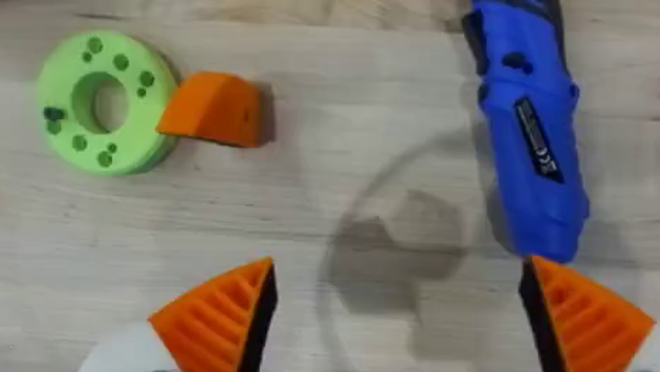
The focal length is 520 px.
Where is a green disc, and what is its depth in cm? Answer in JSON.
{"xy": [98, 57], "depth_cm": 31.8}
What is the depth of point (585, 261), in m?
0.329
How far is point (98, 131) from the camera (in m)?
0.337
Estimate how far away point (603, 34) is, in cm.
31.2
